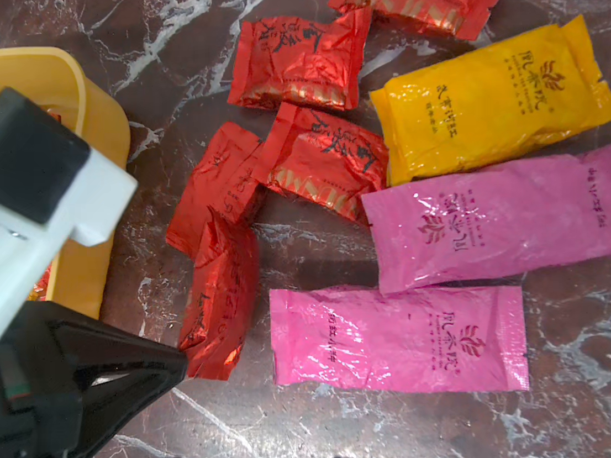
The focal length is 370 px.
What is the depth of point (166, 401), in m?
0.301
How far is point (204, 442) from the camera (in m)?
0.286
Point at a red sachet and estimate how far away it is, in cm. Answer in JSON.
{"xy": [298, 61], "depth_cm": 24.0}
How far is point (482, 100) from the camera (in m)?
0.196
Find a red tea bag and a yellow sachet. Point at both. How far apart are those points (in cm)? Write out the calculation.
Red tea bag: pixel (327, 158), depth ≈ 23.6 cm
Yellow sachet: pixel (482, 108), depth ≈ 19.6 cm
Offset across the image ≈ 7.5 cm
Depth offset = 23.6 − 19.6 = 4.0 cm
Total distance = √(offset across the image² + depth offset²) = √(7.5² + 4.0²) = 8.5 cm
